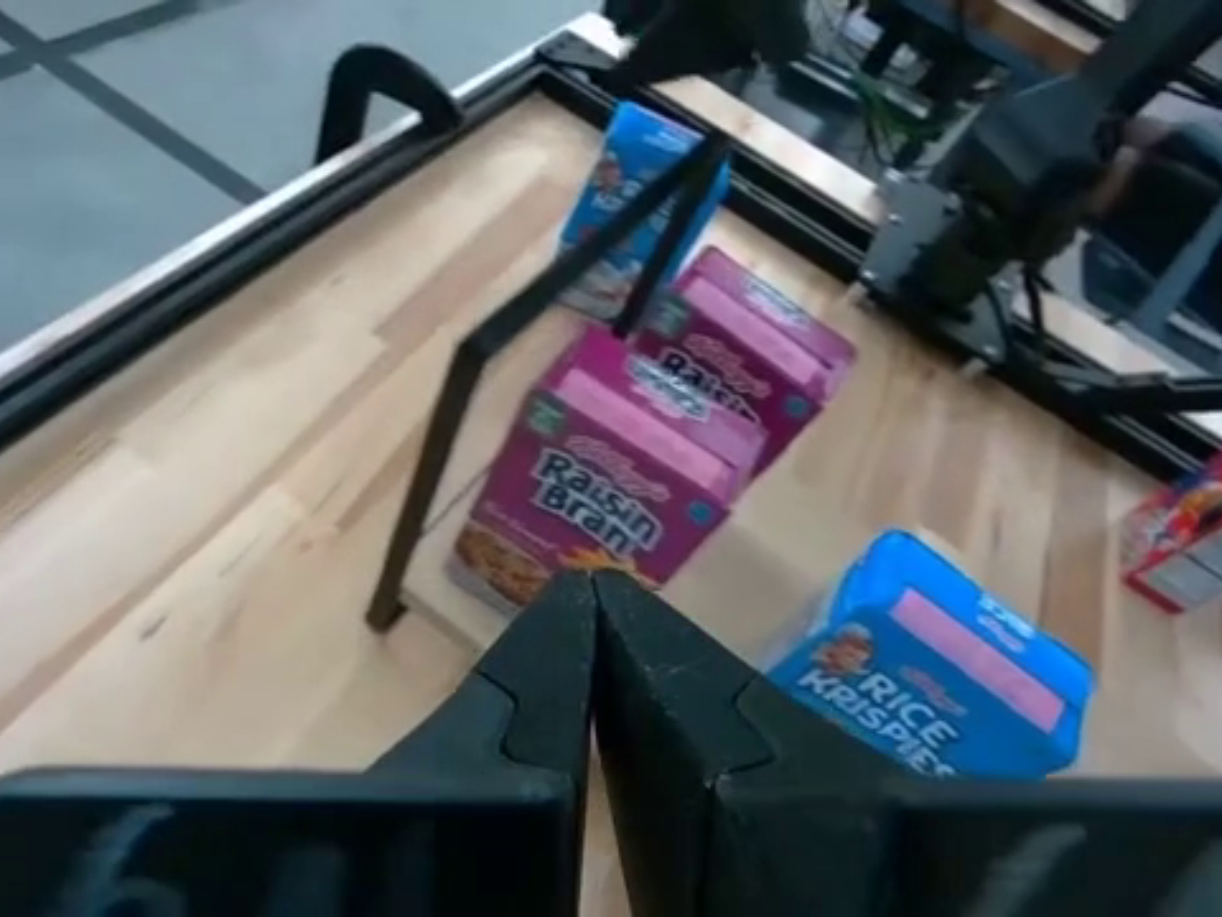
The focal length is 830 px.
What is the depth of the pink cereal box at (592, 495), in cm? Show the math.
True span ≈ 7.1 cm
Edges: (507, 441), (687, 556)
Span in the image = √((687 - 507)² + (556 - 441)²) = 214 px
Depth = focal length × true span / span in the image = 830 × 7.1 / 214 = 27.5 cm
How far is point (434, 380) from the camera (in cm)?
47.4
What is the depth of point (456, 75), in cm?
241.3
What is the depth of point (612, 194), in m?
0.481
